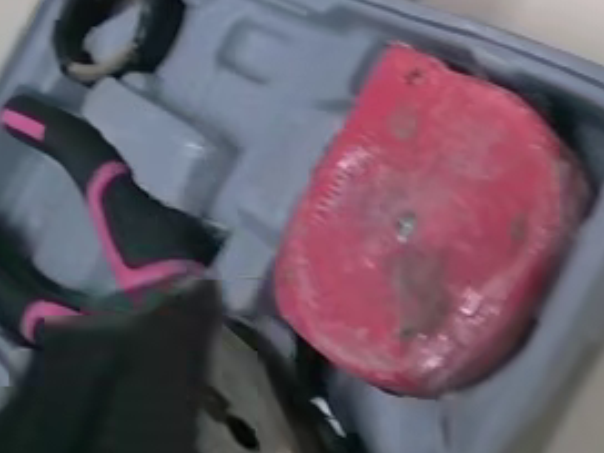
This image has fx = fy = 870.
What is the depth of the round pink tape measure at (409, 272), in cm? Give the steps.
Real size ≈ 5.5 cm
Edge pixels: (358, 375), (502, 87)
Size in the image = √((502 - 358)² + (375 - 87)²) = 322 px
Distance from the camera = focal length × real size / size in the image = 870 × 5.5 / 322 = 14.9 cm
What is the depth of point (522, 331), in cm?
14.1
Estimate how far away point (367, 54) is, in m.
0.18
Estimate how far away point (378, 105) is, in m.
0.17
